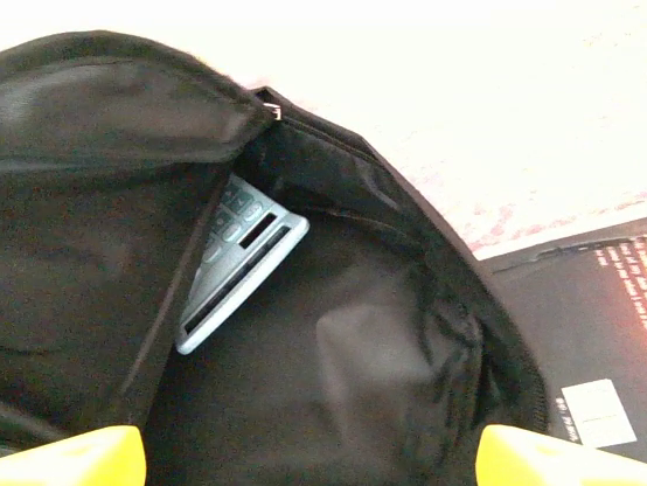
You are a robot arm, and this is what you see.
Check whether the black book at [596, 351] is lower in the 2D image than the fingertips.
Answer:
No.
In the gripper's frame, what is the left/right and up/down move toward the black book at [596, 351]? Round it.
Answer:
Shift 15 centimeters to the right and 7 centimeters down.
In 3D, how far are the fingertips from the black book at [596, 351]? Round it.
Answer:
Something like 21 centimeters.
